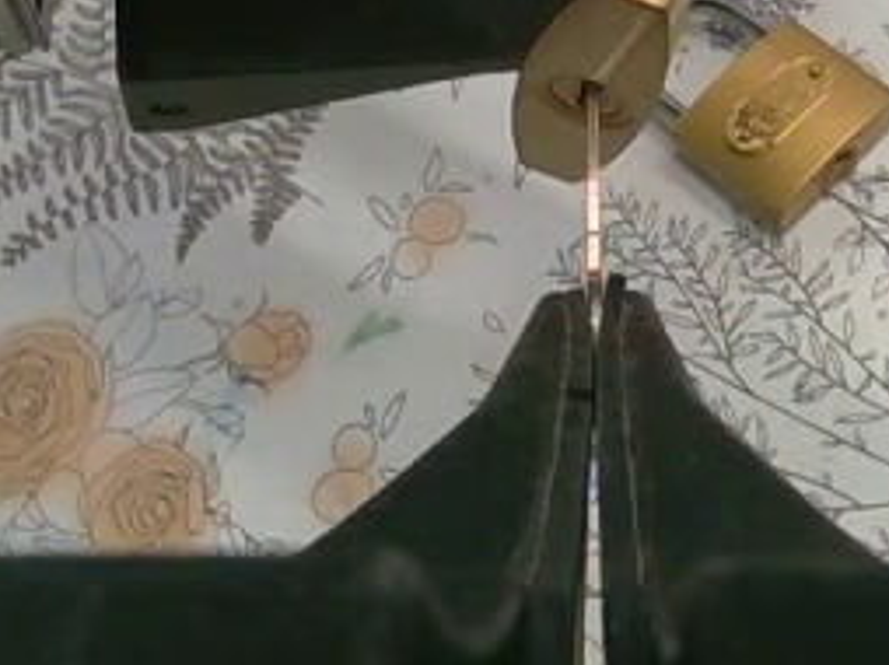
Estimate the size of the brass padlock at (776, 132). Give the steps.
Physical size ≈ 3.8 cm
Edges: (721, 188), (850, 59)
Apparent size = √((850 - 721)² + (188 - 59)²) = 182 px
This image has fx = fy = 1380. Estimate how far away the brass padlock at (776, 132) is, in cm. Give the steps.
Depth = focal length × physical size / apparent size = 1380 × 3.8 / 182 = 28.8 cm
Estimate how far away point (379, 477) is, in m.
0.271
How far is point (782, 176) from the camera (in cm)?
27.0
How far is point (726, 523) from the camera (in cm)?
8.6
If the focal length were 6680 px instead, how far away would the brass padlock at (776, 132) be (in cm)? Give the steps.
Depth = focal length × physical size / apparent size = 6680 × 3.8 / 182 = 139.5 cm
